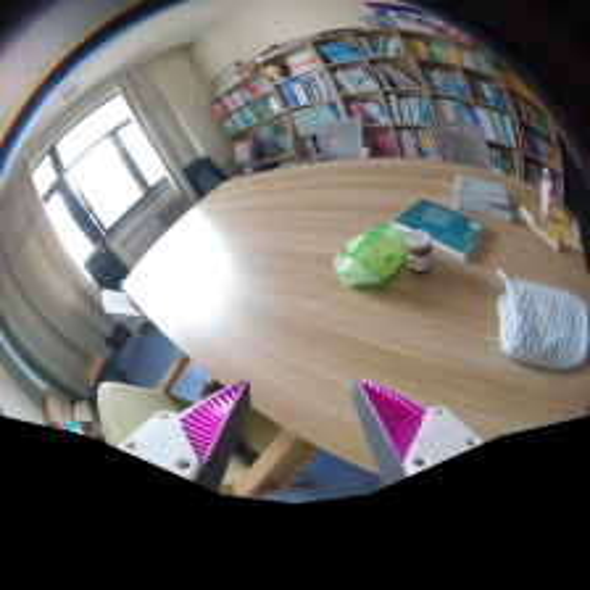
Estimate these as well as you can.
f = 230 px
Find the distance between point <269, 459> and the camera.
From where the picture was taken, point <269, 459> is about 417 mm away.
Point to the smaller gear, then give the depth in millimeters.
I'd need a view that shows the smaller gear, and this one doesn't.
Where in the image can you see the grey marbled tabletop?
This photo doesn't show any grey marbled tabletop.
